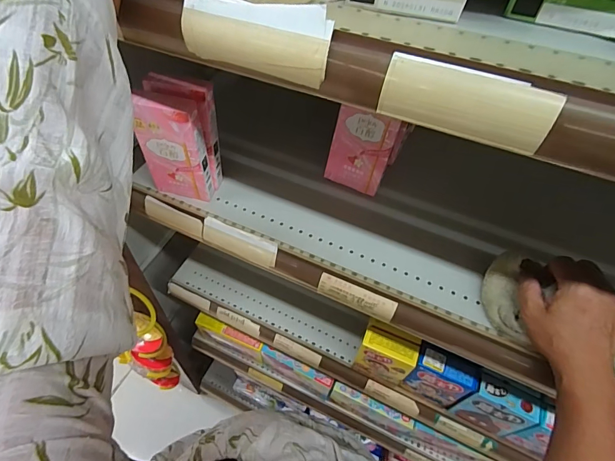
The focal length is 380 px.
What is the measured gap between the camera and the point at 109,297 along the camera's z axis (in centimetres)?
19.6

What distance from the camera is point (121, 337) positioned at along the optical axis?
0.651 feet

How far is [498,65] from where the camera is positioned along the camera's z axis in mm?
252

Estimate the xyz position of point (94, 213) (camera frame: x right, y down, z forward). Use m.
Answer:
(-0.120, -0.010, 0.203)

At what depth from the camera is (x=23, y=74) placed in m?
0.182

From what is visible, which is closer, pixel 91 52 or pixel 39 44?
pixel 39 44

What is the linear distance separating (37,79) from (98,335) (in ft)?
0.446

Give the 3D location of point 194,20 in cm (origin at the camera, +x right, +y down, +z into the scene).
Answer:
(-8.8, -16.4, 28.7)

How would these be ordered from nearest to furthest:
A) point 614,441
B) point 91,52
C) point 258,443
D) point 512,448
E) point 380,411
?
point 91,52 < point 258,443 < point 614,441 < point 512,448 < point 380,411

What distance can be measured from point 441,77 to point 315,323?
600 millimetres

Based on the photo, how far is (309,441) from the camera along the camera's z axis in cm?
34.9

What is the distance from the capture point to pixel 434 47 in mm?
261

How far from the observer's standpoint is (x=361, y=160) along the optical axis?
21.53 inches

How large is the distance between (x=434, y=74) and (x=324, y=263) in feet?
0.969

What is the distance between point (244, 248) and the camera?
1.712 feet

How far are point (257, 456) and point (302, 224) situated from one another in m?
0.306

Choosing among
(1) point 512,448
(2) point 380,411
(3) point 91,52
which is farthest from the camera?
(2) point 380,411

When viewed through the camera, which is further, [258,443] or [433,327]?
[433,327]

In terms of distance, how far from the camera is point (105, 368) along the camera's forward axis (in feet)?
0.638

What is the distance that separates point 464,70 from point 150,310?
647mm

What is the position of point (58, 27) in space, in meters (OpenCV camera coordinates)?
(-0.139, -0.114, 0.200)

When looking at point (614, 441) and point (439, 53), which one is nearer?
point (439, 53)

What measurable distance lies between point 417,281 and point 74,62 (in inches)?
16.92
